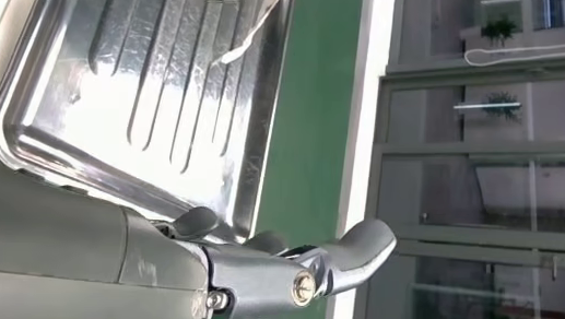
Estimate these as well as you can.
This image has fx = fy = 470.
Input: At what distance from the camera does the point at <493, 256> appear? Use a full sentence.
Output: The point at <493, 256> appears at a camera distance of 2.51 m.
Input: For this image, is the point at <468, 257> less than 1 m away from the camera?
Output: no
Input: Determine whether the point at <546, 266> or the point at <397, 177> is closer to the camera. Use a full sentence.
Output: Between the point at <546, 266> and the point at <397, 177>, the lens is nearest to the point at <546, 266>.
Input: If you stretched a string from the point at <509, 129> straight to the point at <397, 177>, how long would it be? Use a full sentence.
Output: The vector from the point at <509, 129> to the point at <397, 177> has a length of 0.68 m.
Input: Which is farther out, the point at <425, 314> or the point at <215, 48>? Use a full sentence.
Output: Comparing the point at <215, 48> and the point at <425, 314>, the more distant object is the point at <425, 314>.
